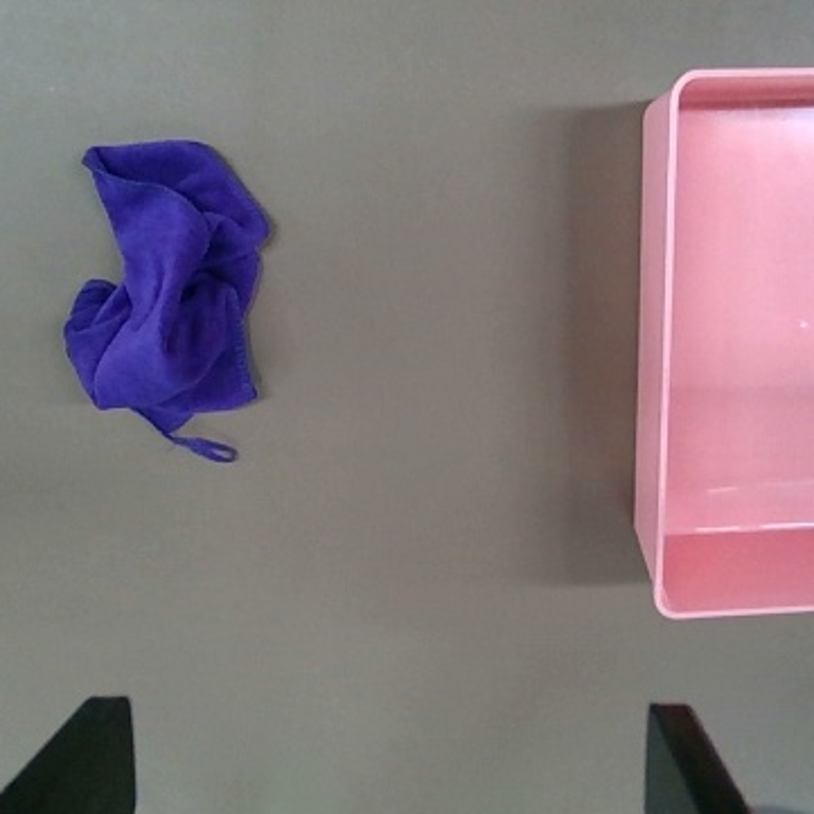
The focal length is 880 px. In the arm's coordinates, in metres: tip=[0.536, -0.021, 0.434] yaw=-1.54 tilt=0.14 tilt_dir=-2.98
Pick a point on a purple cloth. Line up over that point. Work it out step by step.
Purple cloth: at (158, 343)
Spot straight below the gripper: (421, 328)
Error right in the picture ≈ -0.155 m
Error up in the picture ≈ 0.006 m
Picture right, in the arm's axes = (cos(yaw), sin(yaw)) = (cos(-1.54), sin(-1.54)) = (0.031, -1.000)
Picture up, in the arm's axes = (-sin(yaw), cos(yaw)) = (1.000, 0.031)
Move = error right * picture right + error up * picture up = -0.155 * (0.031, -1.000) + 0.006 * (1.000, 0.031) = (0.001, 0.155) m
Target = tip + move = (0.536, -0.021) + (0.001, 0.155) = (0.537, 0.134) m
Length of the move = sqrt(0.001^2 + 0.155^2) = 0.155 m
Lined up already (within 0.02 m)? 0.155 >= 0.02, so no
